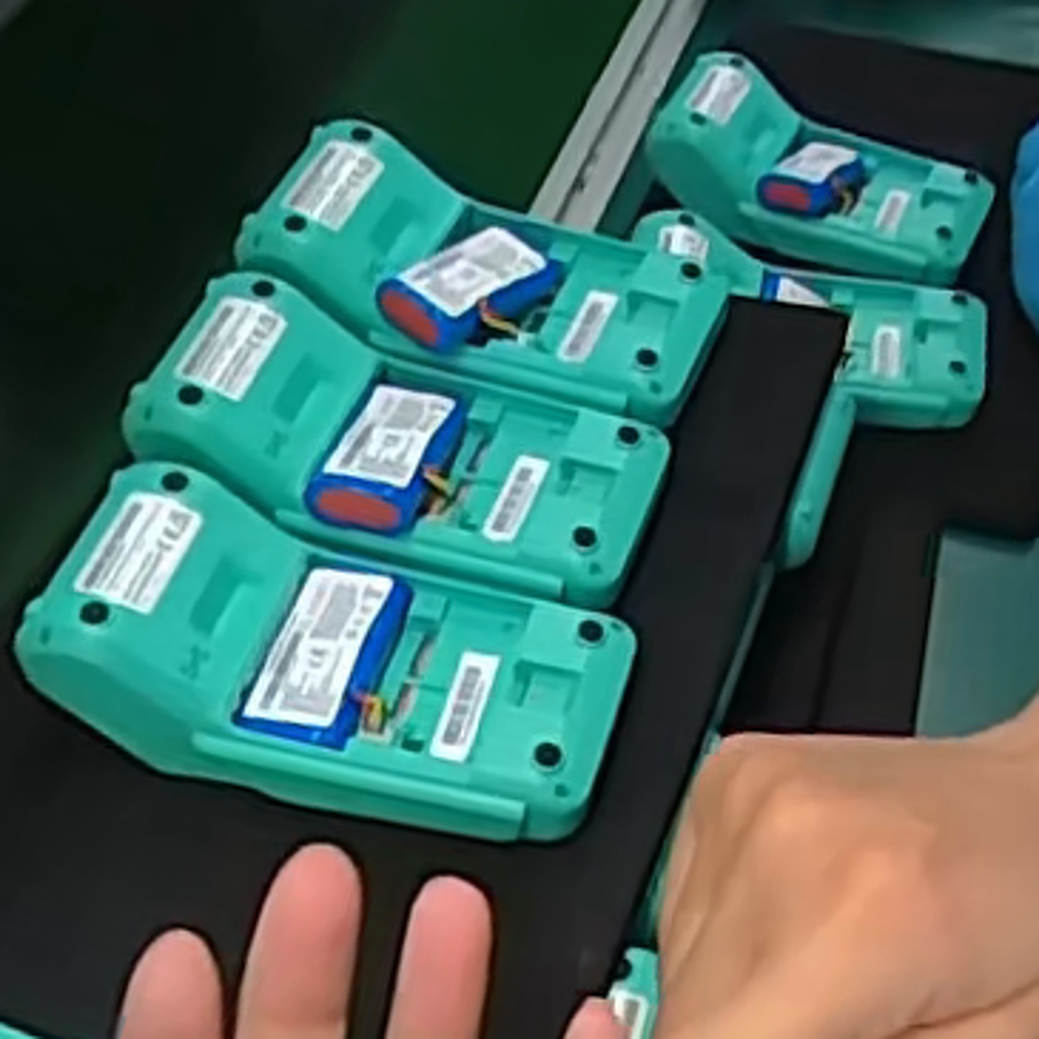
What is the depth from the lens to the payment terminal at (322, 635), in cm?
50.6
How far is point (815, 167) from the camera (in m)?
0.812
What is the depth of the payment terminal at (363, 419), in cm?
55.8
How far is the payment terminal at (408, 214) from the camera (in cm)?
60.8
